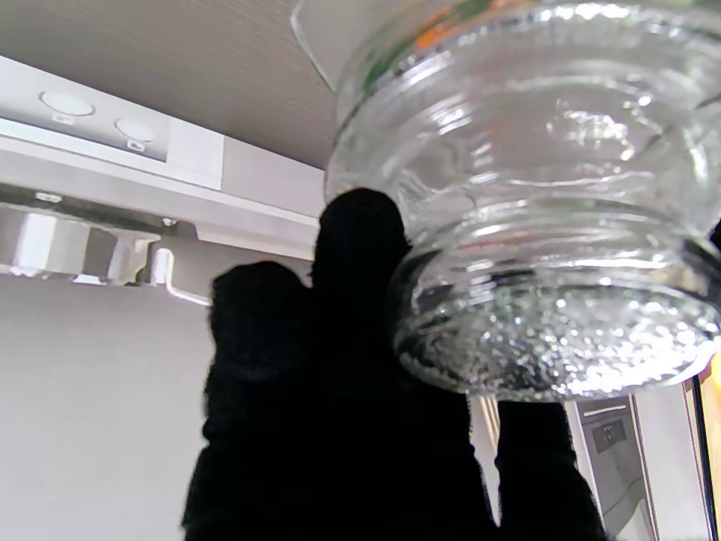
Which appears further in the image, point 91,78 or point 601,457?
point 601,457

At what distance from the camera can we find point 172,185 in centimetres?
34.5

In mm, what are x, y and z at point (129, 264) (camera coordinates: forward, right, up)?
(300, -154, 4)

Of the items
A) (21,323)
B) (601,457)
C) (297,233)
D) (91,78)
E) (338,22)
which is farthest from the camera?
(601,457)

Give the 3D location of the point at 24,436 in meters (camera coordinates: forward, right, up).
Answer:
(0.263, -0.192, -0.096)

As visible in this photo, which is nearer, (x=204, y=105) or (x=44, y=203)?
(x=44, y=203)

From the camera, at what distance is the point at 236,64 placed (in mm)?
287

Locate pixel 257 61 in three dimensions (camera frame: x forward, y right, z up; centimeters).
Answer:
(28.2, -6.7, 13.9)

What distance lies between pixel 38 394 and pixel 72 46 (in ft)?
0.716

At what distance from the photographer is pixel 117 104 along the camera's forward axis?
1.108ft

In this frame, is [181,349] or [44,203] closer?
[44,203]

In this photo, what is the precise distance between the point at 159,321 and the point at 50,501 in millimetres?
118

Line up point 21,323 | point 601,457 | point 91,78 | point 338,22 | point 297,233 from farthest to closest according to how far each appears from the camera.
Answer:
1. point 601,457
2. point 297,233
3. point 91,78
4. point 21,323
5. point 338,22

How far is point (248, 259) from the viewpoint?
377 mm

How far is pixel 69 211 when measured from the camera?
29.0cm

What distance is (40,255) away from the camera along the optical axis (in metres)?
0.270

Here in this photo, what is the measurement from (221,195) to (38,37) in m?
0.146

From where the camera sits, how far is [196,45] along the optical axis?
27.4 cm

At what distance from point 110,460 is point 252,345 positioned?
26.3 cm

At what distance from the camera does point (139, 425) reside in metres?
0.297

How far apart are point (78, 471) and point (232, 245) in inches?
7.22

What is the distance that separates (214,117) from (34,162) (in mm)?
124

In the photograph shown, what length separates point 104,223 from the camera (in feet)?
0.982
